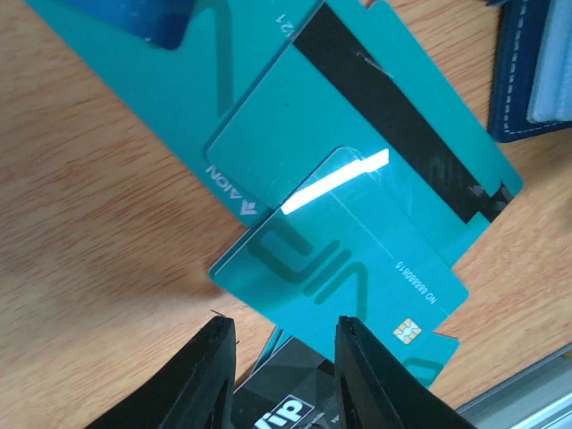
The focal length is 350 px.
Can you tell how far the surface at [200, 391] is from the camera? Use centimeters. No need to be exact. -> It's about 7 cm away.
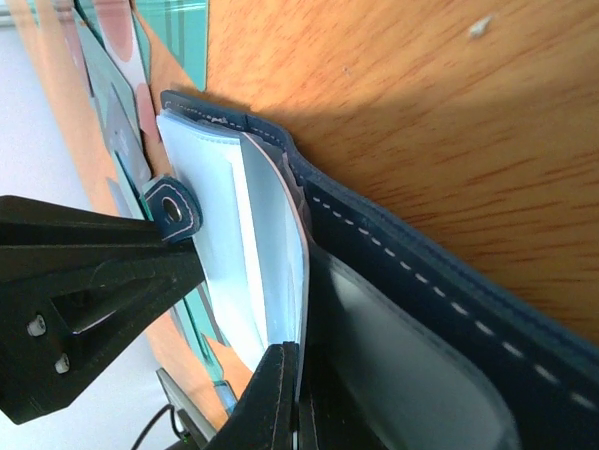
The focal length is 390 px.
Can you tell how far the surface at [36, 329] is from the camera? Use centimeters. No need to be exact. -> It's about 13 cm away.
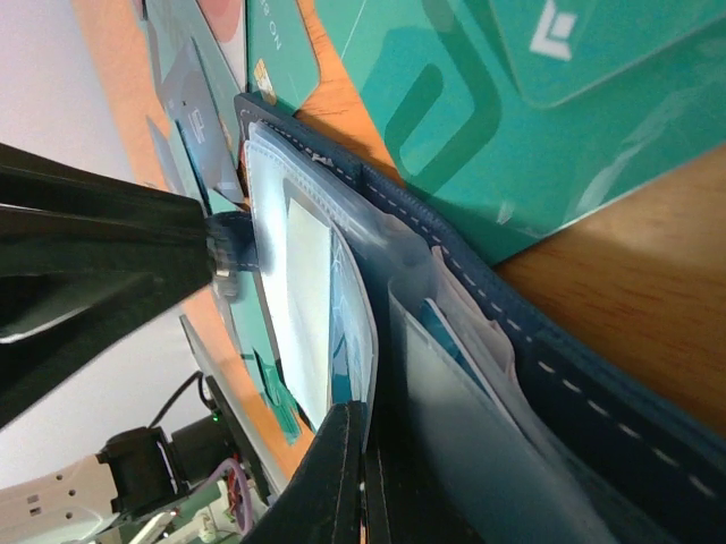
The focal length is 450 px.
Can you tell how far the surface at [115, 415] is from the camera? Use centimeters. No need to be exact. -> It's about 76 cm away.
